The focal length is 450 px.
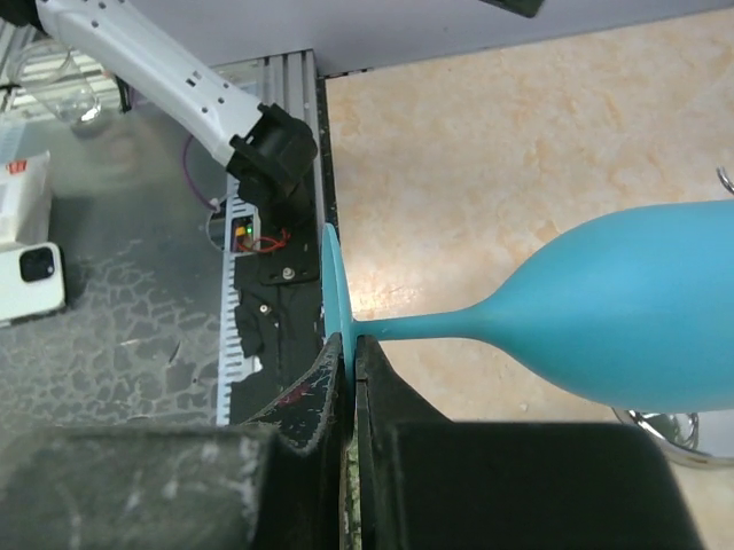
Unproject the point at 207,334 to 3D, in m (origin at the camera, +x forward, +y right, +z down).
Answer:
(0.507, -0.181, 0.062)

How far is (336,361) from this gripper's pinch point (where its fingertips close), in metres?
0.038

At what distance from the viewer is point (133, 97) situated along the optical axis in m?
0.702

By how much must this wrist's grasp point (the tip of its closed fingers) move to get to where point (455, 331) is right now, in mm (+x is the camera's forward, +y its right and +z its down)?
(2, 33, -2)

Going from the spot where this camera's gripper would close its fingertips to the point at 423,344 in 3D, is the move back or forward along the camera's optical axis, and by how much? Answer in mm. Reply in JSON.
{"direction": "forward", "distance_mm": 327}

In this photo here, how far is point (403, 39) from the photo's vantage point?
70.1 cm

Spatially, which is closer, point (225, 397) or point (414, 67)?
point (225, 397)

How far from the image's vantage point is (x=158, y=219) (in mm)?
589

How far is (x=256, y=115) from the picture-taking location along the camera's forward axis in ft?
1.418

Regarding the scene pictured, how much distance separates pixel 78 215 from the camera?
608mm

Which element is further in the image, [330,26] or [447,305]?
[330,26]

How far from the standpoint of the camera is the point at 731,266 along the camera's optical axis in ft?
0.428

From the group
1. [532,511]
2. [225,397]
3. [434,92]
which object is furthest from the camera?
[434,92]

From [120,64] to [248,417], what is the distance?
1.157 ft

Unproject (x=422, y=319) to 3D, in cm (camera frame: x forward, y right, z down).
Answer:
(15.0, 1.8, 1.3)

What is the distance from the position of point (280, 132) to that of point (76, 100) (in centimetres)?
44.8

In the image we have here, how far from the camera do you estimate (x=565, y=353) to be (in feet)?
0.469

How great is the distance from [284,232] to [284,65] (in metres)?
0.315

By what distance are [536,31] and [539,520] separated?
2.600 ft

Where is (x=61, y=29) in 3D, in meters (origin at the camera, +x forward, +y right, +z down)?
(0.385, -0.264, -0.216)

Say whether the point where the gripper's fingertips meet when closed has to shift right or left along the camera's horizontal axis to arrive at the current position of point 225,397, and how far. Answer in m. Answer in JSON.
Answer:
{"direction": "left", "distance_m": 0.146}

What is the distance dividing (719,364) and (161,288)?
0.541 metres

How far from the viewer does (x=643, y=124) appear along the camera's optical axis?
0.566 metres

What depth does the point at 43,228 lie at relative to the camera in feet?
1.925

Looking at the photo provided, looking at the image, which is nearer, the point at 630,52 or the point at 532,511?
the point at 532,511

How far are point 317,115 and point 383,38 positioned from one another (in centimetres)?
18.2

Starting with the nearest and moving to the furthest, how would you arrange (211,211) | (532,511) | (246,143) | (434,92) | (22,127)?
(532,511), (246,143), (211,211), (434,92), (22,127)
